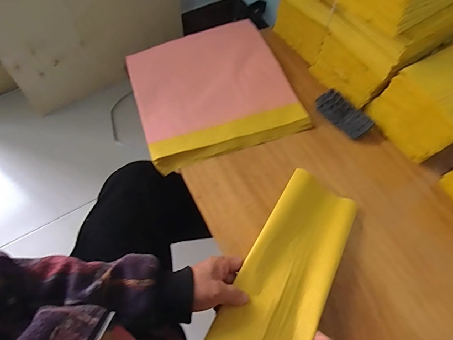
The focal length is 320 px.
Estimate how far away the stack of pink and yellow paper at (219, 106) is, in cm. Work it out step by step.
Endpoints: (140, 118), (284, 73)
True size: about 30.2 cm
Apparent size = sqrt((284 - 140)^2 + (118 - 73)^2) = 151 px
Distance = focal length * true size / apparent size = 320 * 30.2 / 151 = 64.0 cm
